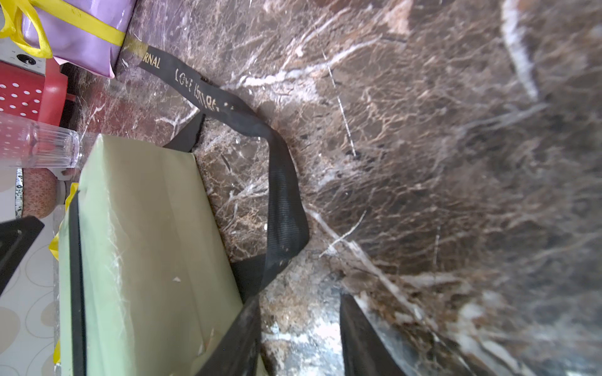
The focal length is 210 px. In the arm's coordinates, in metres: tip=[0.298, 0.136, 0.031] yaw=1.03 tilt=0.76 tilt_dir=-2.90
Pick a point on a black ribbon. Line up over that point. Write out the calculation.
Black ribbon: at (220, 105)
Spot straight below the gripper: (323, 289)
Error right in the image ≈ -0.085 m
Error up in the image ≈ 0.110 m
Image right, in the arm's axes = (cos(yaw), sin(yaw)) = (cos(1.03), sin(1.03)) = (0.515, 0.857)
Image up, in the arm's axes = (-sin(yaw), cos(yaw)) = (-0.857, 0.515)
Move = error right * image right + error up * image up = -0.085 * (0.515, 0.857) + 0.110 * (-0.857, 0.515) = (-0.138, -0.016) m
Goal = tip + move = (0.298, 0.136) + (-0.138, -0.016) = (0.160, 0.120) m
Distance to move = sqrt((-0.138)^2 + (-0.016)^2) = 0.139 m
Lined up already (within 0.02 m)? 0.139 >= 0.02, so no
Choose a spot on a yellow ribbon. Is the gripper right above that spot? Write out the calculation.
Yellow ribbon: at (88, 21)
Spot straight below the gripper: (323, 289)
Error right in the image ≈ -0.286 m
Error up in the image ≈ 0.236 m
Image right, in the arm's axes = (cos(yaw), sin(yaw)) = (cos(1.03), sin(1.03)) = (0.515, 0.857)
Image up, in the arm's axes = (-sin(yaw), cos(yaw)) = (-0.857, 0.515)
Move = error right * image right + error up * image up = -0.286 * (0.515, 0.857) + 0.236 * (-0.857, 0.515) = (-0.350, -0.124) m
Goal = tip + move = (0.298, 0.136) + (-0.350, -0.124) = (-0.052, 0.012) m
Distance to move = sqrt((-0.350)^2 + (-0.124)^2) = 0.371 m
Lined up (within 0.02 m)? 0.371 >= 0.02, so no
